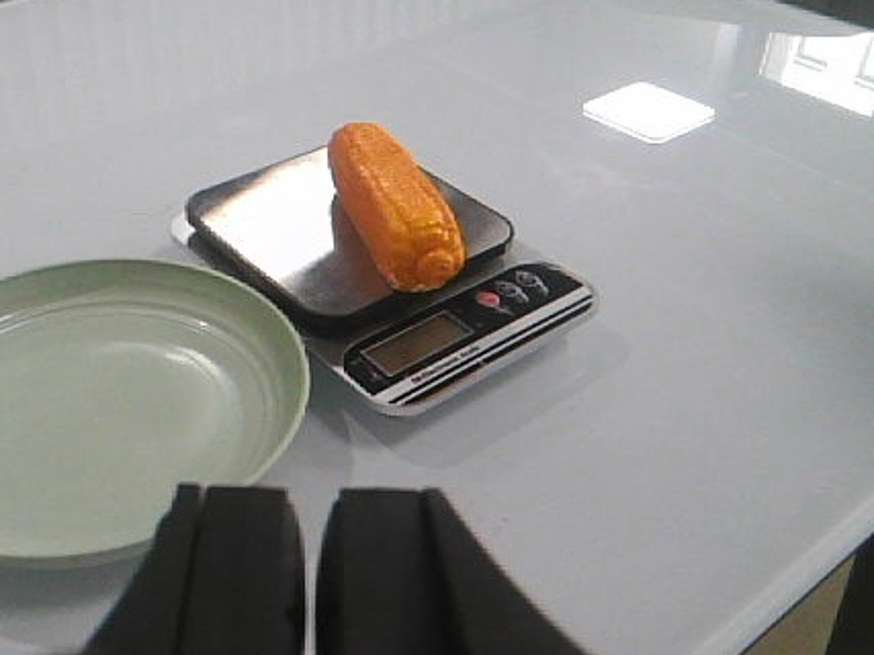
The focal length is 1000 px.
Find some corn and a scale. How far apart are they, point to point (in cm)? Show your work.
Corn: at (408, 230), depth ≈ 46.4 cm
Scale: at (273, 226), depth ≈ 53.3 cm
Gap across the image ≈ 6.6 cm
Depth gap = 53.3 − 46.4 = 6.9 cm
Distance = √(gap across the image² + depth gap²) = √(6.6² + 6.9²) = 9.5 cm
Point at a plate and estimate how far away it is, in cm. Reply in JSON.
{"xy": [31, 428], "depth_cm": 45.4}
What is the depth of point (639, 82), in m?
0.763
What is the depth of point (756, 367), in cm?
49.9
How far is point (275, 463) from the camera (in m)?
0.403
